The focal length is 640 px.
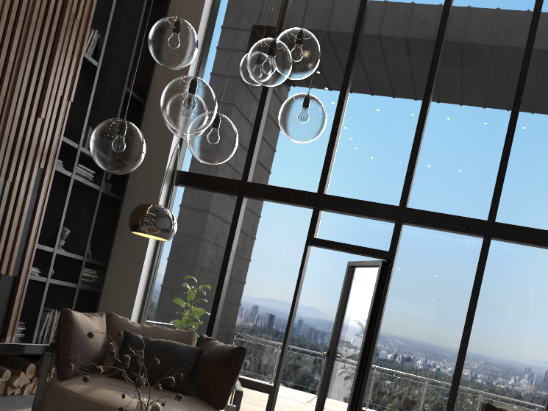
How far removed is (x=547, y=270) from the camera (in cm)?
607

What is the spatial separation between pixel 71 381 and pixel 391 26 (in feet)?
16.0

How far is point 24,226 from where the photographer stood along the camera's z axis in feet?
18.1

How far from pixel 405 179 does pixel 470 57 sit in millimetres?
1390

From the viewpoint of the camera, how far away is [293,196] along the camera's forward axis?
22.4 ft

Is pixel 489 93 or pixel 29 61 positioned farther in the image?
pixel 489 93

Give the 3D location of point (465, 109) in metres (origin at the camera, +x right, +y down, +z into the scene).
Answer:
(1.92, -0.94, 6.65)

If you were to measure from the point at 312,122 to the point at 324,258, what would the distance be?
21.7 meters

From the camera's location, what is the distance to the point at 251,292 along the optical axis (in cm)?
683

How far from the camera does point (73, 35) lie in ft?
19.0

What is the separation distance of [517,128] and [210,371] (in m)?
3.88

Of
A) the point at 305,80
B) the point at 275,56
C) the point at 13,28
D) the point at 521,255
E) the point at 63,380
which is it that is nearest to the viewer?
the point at 275,56

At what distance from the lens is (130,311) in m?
6.88

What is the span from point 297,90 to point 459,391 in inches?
141

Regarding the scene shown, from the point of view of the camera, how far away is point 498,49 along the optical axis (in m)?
6.70

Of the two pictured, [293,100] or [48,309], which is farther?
[48,309]

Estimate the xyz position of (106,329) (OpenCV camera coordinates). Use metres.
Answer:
(-1.35, 0.99, 5.09)

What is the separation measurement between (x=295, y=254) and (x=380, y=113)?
171cm

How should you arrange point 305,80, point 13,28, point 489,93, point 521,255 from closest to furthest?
point 13,28 → point 521,255 → point 489,93 → point 305,80

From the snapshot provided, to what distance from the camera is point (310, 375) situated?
36.1ft

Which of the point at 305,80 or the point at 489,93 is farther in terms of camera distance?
the point at 305,80

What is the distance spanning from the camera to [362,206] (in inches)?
260

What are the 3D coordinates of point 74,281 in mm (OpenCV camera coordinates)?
(-2059, 781, 6595)
